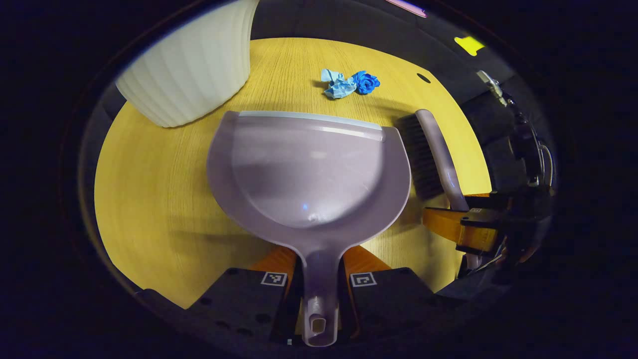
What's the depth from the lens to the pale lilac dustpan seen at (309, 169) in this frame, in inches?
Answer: 6.5 in
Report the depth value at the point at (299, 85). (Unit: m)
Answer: 0.212 m
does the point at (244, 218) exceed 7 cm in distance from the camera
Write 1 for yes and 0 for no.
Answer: 1
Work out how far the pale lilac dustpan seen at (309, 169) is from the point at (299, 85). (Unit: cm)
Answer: 17.2 cm
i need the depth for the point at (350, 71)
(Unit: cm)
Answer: 24.7 cm
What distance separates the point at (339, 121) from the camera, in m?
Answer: 0.171 m
